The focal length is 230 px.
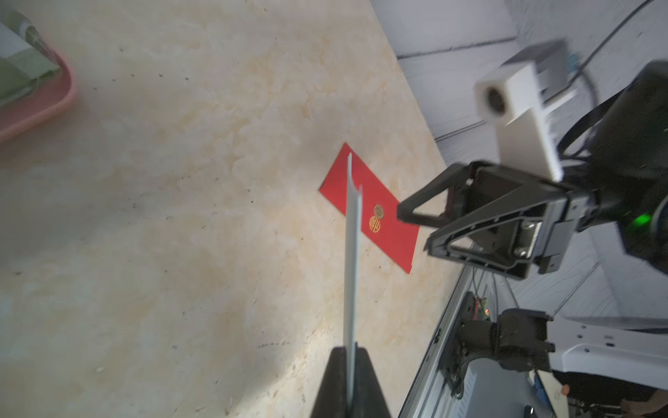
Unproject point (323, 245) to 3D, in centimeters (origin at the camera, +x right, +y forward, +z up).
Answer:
(-2.5, 32.0, -3.0)

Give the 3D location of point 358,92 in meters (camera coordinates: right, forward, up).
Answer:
(0.033, 0.445, 0.231)

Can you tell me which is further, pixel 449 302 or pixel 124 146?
pixel 449 302

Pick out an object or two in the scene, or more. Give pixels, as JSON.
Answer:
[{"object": "envelope", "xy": [391, 224]}]

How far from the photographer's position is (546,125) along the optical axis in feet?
0.497

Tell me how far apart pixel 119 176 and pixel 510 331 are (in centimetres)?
55.2

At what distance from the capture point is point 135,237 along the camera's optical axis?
0.655 ft

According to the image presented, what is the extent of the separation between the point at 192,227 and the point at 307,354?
182 millimetres

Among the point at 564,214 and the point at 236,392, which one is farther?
the point at 236,392

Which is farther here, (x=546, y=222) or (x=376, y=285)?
(x=376, y=285)

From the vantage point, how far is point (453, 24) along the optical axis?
51.7 centimetres

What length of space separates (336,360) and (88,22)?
13.15 inches

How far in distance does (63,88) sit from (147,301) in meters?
0.172

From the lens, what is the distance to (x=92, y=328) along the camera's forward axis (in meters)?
0.174

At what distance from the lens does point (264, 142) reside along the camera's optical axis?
11.64 inches

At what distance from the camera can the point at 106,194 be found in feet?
0.635

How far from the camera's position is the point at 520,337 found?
378 millimetres

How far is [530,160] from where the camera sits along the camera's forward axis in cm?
18.0
